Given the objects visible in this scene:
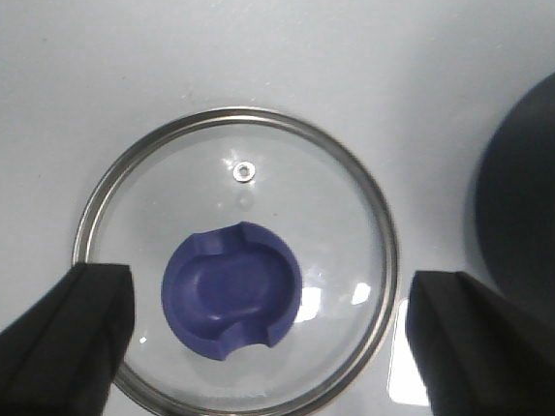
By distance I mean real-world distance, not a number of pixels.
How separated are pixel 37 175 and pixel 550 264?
247 millimetres

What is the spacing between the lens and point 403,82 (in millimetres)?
260

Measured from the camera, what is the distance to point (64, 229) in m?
0.26

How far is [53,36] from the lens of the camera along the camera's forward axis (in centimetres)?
25.1

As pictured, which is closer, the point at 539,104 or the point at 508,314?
the point at 508,314

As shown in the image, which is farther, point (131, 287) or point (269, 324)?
point (269, 324)

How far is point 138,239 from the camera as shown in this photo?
0.26m

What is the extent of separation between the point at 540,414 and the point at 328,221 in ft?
0.64

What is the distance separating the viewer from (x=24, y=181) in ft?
0.84

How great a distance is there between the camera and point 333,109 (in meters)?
0.26

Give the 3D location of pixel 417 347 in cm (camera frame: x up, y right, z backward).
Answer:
(-2.9, 2.9, -10.2)

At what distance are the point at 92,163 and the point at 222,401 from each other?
15.0cm

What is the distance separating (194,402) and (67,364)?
210 millimetres

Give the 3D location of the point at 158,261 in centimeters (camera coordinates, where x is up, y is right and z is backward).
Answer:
(-3.0, -6.6, -26.2)

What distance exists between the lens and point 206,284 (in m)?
0.22

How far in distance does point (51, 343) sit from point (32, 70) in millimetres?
220

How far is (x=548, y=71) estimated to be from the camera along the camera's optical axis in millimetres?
262

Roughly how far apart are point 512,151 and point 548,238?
0.201 ft

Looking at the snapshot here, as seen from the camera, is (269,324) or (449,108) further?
(449,108)

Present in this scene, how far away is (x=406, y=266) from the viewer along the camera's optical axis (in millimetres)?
268

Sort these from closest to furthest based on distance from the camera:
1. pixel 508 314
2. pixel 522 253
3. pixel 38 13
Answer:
1. pixel 508 314
2. pixel 522 253
3. pixel 38 13

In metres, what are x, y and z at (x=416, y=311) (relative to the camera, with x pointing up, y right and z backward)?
(-0.022, 0.030, -0.105)

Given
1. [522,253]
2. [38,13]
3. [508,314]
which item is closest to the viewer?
[508,314]
